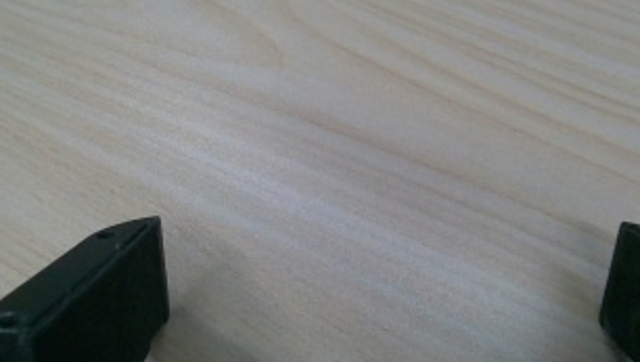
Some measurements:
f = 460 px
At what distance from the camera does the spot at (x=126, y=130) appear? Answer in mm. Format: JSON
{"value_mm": 122}
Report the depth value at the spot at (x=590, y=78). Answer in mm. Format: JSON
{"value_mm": 126}
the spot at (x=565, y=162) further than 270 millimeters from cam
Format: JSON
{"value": false}
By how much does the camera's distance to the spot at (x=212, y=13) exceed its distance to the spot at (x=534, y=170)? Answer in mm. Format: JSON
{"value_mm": 31}
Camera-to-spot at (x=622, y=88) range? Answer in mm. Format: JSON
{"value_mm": 124}
